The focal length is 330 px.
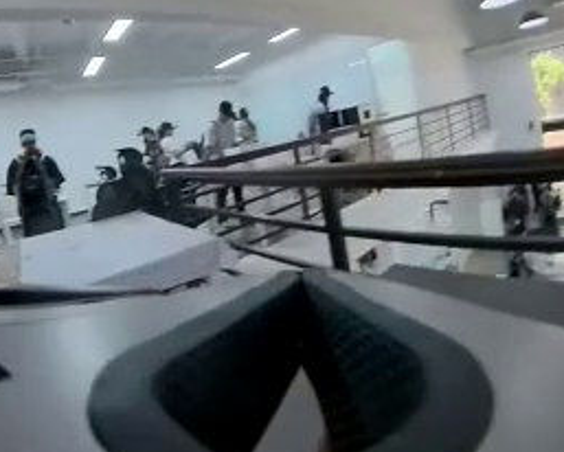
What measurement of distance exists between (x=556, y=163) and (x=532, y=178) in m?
0.069

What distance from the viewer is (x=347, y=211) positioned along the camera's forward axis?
3.581m

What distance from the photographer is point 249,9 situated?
92.13 inches

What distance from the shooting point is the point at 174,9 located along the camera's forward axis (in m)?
1.945

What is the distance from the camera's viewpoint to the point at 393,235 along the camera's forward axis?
1.051 meters

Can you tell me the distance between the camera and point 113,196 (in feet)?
7.536

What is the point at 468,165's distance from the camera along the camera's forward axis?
770mm

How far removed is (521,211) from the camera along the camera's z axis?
19.399 feet

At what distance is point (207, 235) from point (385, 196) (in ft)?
9.213

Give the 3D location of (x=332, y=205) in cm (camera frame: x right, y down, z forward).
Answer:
(17.7, -6.9, 117.6)

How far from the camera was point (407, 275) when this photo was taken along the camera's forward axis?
864 mm

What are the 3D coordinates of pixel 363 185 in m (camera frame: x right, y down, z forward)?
(0.256, -0.120, 1.033)

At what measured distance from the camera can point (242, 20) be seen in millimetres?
2332

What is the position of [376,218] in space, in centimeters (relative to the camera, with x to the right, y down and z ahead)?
(98.8, -5.3, 349.3)
